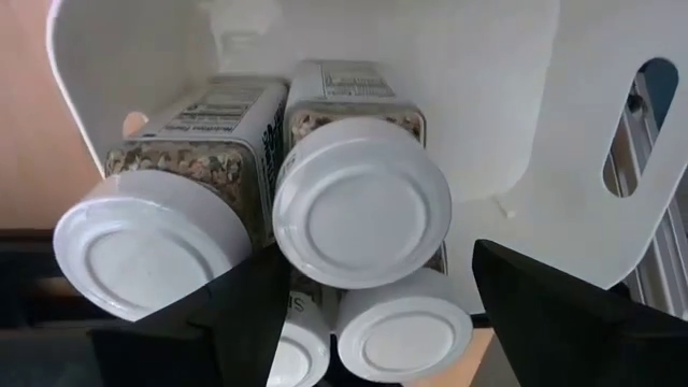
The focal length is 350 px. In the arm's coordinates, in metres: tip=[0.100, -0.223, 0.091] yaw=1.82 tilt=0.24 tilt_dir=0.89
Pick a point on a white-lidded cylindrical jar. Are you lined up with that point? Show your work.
White-lidded cylindrical jar: pixel (404, 326)
Spot straight below the gripper: (379, 257)
Offset right in the image ≈ 0.005 m
Offset up in the image ≈ -0.017 m
Image right, in the arm's axes = (cos(yaw), sin(yaw)) = (cos(1.82), sin(1.82)) = (-0.247, 0.969)
Image up, in the arm's axes = (-sin(yaw), cos(yaw)) = (-0.969, -0.247)
Move = offset right × image right + offset up × image up = 0.005 × (-0.247, 0.969) + (-0.017) × (-0.969, -0.247) = (0.015, 0.009) m
Goal = tip + move = (0.100, -0.223) + (0.015, 0.009) = (0.115, -0.214) m
Distance to move = √(0.015² + 0.009²) = 0.017 m
Lined up (within 0.02 m)? 0.017 < 0.02, so yes
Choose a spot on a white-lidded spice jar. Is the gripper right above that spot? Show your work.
White-lidded spice jar: pixel (361, 211)
Spot straight below the gripper: (379, 257)
Offset right in the image ≈ -0.009 m
Offset up in the image ≈ 0.026 m
Image right, in the arm's axes = (cos(yaw), sin(yaw)) = (cos(1.82), sin(1.82)) = (-0.247, 0.969)
Image up, in the arm's axes = (-sin(yaw), cos(yaw)) = (-0.969, -0.247)
Move = offset right × image right + offset up × image up = -0.009 × (-0.247, 0.969) + 0.026 × (-0.969, -0.247) = (-0.023, -0.015) m
Goal = tip + move = (0.100, -0.223) + (-0.023, -0.015) = (0.077, -0.238) m
Distance to move = √((-0.023)² + (-0.015)²) = 0.027 m
Lined up (within 0.02 m)? 0.027 ≥ 0.02, so no
